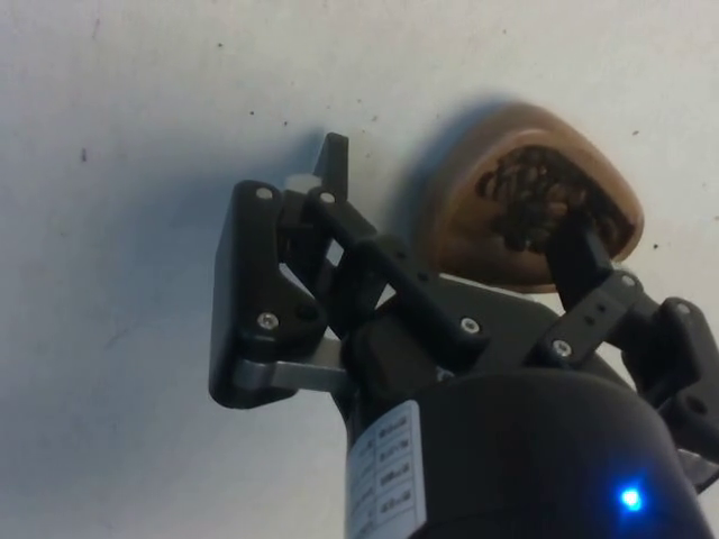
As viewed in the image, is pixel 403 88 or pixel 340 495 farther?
pixel 340 495

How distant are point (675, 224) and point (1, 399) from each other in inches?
11.68

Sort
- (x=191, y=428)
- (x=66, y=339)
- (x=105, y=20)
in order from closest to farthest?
(x=105, y=20)
(x=66, y=339)
(x=191, y=428)

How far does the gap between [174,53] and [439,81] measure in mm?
88

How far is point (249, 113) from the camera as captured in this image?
0.761ft

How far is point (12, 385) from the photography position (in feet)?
0.941

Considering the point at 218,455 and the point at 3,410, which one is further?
the point at 218,455

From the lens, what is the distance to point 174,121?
22.9 centimetres

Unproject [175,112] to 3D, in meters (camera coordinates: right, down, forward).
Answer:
(-0.062, -0.056, 0.227)

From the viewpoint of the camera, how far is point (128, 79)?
0.217 m

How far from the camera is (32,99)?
21.6 cm

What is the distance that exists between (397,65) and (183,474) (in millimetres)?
226

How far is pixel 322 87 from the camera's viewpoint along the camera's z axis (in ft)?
0.756

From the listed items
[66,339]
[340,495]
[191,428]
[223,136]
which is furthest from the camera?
[340,495]

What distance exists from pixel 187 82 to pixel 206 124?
0.015 metres

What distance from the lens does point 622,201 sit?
10.22 inches

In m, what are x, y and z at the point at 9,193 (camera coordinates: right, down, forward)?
(-0.120, -0.030, 0.234)

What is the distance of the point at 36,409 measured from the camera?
0.298 m

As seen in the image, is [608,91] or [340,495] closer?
[608,91]

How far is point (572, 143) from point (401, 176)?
0.062m

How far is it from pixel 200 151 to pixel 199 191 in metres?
0.016

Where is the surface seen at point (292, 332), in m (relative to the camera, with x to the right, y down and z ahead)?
(-0.015, 0.011, 0.144)

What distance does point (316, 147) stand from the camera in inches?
9.61
